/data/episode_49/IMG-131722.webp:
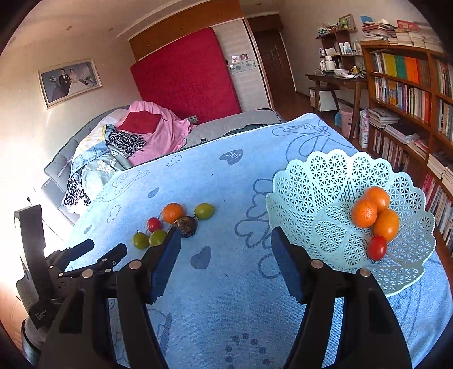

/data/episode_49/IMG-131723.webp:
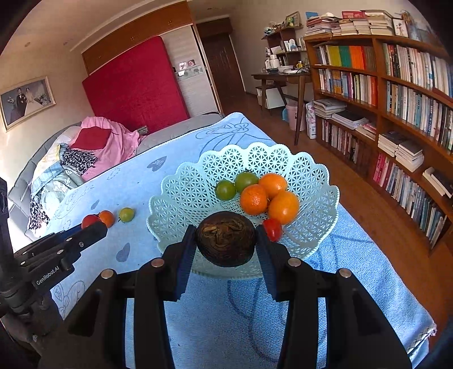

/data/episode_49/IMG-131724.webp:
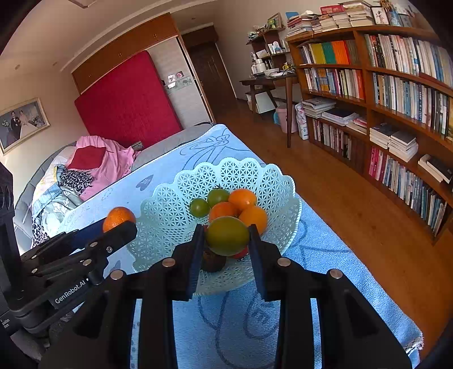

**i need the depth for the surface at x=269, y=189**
23.3 centimeters

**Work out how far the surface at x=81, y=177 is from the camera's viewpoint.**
115.0 centimeters

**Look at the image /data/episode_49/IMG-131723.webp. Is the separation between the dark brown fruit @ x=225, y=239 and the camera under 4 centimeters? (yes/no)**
no

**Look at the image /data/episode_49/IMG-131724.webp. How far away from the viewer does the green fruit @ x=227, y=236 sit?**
10.8 centimeters

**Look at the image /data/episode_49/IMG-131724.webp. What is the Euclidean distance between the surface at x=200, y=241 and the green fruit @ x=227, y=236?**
1.8 centimeters

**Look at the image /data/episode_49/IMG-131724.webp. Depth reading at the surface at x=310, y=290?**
6.1 centimeters

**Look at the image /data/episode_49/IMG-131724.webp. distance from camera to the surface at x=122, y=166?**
173.3 centimeters

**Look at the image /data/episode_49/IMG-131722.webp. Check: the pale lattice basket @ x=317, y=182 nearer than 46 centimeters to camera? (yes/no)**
yes

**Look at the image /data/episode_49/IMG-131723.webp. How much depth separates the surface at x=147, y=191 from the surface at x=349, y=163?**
89.2 centimeters

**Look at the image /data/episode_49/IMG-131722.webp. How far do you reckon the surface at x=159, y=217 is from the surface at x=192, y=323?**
22.2 centimeters

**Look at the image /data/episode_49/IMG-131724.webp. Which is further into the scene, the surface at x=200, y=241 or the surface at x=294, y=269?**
the surface at x=200, y=241

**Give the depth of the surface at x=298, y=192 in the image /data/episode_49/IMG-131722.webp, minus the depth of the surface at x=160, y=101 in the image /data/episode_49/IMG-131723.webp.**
-241.5 centimeters

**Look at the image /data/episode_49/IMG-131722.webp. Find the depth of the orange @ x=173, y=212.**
28.6 centimeters

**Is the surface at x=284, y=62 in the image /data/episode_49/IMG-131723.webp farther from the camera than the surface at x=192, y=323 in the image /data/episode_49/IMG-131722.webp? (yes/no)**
yes

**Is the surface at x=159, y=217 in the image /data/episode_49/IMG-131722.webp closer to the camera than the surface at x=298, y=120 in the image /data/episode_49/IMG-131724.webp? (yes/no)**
yes

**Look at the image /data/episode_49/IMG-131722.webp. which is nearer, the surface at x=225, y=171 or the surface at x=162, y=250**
the surface at x=162, y=250

